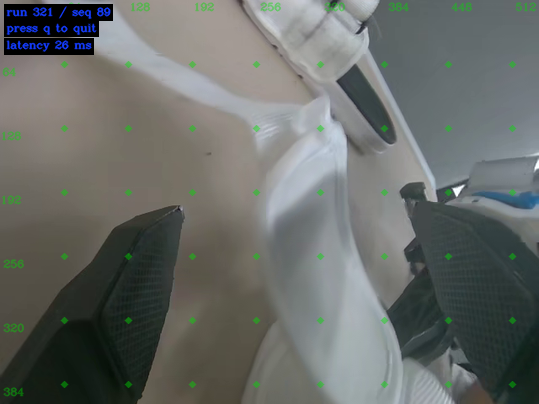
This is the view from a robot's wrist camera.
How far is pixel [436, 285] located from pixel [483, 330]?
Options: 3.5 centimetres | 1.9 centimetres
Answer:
1.9 centimetres
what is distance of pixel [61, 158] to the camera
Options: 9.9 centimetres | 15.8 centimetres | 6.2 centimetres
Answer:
9.9 centimetres
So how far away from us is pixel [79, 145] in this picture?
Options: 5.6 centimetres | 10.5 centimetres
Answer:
10.5 centimetres
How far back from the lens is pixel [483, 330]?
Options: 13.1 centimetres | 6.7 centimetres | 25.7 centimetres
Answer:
6.7 centimetres
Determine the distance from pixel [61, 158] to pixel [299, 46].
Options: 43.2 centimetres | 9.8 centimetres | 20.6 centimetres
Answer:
20.6 centimetres
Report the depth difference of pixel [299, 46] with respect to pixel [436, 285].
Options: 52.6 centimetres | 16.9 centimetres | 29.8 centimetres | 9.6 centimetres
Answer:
16.9 centimetres
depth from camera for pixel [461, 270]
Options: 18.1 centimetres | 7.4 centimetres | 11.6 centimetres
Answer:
7.4 centimetres
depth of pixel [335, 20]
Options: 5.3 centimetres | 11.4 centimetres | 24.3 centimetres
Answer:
24.3 centimetres
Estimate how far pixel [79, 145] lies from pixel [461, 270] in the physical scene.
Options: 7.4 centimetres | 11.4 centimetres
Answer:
11.4 centimetres
